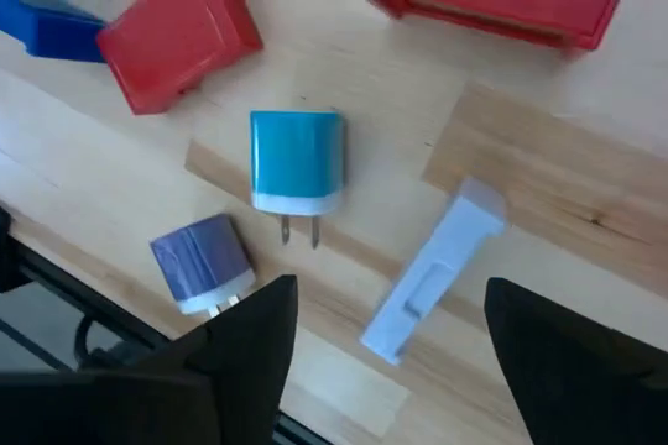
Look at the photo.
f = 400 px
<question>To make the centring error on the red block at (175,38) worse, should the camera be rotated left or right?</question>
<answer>right</answer>
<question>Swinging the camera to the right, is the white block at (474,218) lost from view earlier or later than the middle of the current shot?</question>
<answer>later</answer>
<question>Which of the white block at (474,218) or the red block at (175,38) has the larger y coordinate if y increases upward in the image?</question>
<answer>the red block</answer>
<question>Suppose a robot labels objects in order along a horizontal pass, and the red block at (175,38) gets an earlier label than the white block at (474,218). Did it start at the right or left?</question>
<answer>left</answer>
